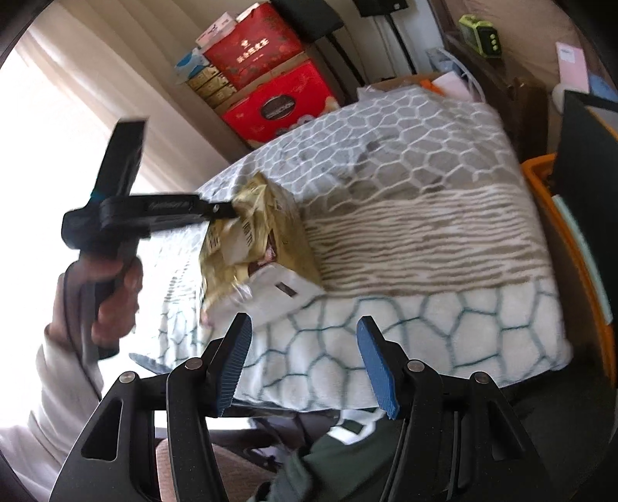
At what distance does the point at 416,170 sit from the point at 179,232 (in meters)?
0.432

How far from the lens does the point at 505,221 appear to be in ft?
0.400

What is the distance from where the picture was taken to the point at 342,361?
14.3cm

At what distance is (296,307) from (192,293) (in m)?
0.177

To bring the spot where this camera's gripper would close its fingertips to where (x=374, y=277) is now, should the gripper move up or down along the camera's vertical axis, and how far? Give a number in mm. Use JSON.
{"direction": "up", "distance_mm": 21}

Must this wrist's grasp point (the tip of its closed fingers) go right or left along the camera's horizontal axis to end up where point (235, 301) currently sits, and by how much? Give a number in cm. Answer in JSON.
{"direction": "left", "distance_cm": 5.1}

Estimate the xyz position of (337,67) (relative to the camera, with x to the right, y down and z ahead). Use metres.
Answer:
(0.135, -0.718, 0.695)

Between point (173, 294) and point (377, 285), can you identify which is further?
point (173, 294)

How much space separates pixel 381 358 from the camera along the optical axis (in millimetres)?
79

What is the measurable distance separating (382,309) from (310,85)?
63.8 centimetres

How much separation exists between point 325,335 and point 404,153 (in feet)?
0.618

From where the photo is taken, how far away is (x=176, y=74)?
55.8cm

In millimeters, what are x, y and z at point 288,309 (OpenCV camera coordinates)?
(-11, 42, 183)

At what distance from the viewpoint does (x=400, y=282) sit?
0.151m

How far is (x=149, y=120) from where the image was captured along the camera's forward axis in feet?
1.563

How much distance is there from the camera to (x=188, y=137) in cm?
57.6

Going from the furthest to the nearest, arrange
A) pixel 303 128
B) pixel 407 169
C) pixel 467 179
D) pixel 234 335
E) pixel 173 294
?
1. pixel 303 128
2. pixel 173 294
3. pixel 407 169
4. pixel 467 179
5. pixel 234 335

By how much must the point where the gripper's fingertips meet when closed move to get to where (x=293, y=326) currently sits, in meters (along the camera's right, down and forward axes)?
(-0.008, 0.019, 0.049)

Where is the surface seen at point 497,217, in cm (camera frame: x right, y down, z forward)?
(14.1, -2.7, 12.8)

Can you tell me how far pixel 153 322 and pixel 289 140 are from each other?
0.374 metres

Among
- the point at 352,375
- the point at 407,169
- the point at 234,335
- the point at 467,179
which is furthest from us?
the point at 407,169

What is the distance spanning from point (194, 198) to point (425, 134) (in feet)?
0.776

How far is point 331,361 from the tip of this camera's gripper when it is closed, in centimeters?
4.2

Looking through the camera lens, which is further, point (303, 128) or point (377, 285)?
point (303, 128)

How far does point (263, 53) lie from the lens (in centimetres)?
51.3

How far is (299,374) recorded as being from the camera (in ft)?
0.504

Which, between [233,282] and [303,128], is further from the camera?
[303,128]
